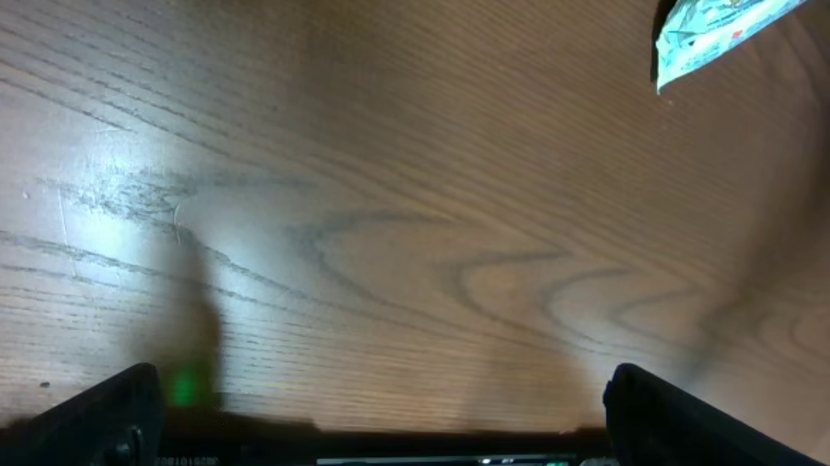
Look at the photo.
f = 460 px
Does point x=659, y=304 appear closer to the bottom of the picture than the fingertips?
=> No.
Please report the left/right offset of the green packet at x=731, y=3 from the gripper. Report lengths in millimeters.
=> Right 224 millimeters.
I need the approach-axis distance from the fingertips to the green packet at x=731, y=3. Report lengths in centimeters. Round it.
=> Approximately 25 centimeters.
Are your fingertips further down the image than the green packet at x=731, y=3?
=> Yes.
